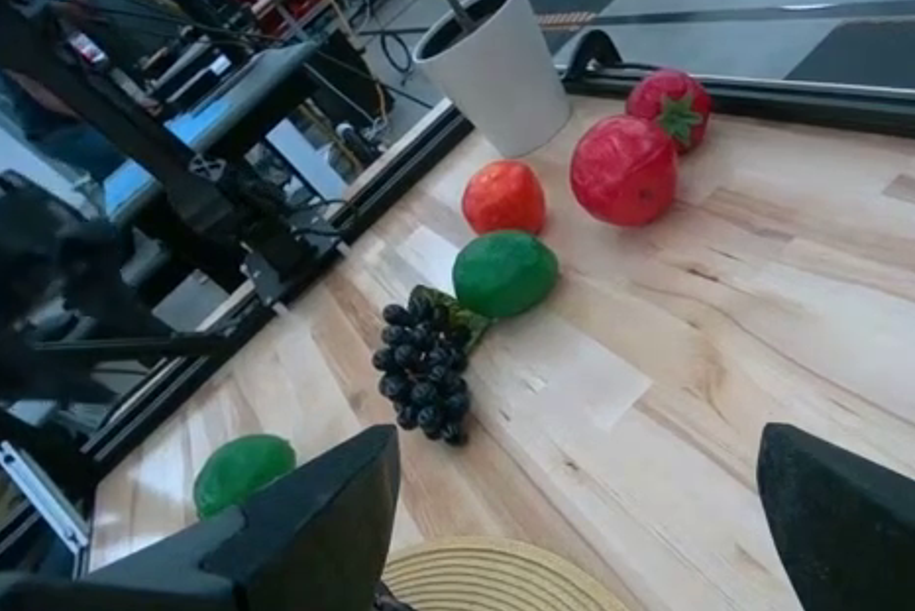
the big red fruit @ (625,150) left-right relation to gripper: right
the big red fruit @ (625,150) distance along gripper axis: 383 mm
